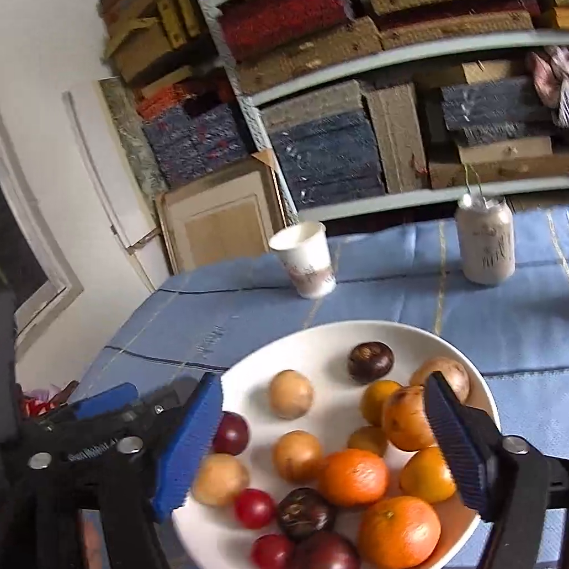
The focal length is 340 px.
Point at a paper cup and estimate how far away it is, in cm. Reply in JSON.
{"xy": [302, 250], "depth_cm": 40.8}
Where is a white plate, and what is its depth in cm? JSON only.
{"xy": [211, 534], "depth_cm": 19.2}
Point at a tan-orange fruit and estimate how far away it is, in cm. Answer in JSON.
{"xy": [398, 536], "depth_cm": 14.0}
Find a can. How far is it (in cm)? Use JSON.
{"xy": [483, 222], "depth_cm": 31.5}
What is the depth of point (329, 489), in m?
0.185
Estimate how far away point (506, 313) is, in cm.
31.0
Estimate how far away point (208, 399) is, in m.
0.104
